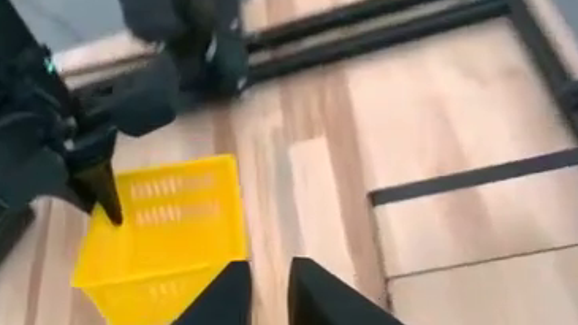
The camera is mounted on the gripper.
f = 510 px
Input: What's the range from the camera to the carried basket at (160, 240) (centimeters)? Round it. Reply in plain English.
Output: The carried basket at (160, 240) is at a depth of 44cm.
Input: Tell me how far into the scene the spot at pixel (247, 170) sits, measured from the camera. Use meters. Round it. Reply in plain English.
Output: Seen from the camera, the spot at pixel (247, 170) lies at a depth of 0.59m.
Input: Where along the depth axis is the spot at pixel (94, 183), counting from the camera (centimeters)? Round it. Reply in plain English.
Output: The camera is separated from the spot at pixel (94, 183) by 37cm.
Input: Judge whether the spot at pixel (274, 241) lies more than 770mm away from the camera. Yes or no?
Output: no
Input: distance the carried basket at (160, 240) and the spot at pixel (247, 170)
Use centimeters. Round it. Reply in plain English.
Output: The Euclidean distance from the carried basket at (160, 240) to the spot at pixel (247, 170) measures 17cm.
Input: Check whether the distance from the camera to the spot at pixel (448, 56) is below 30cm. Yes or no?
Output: no
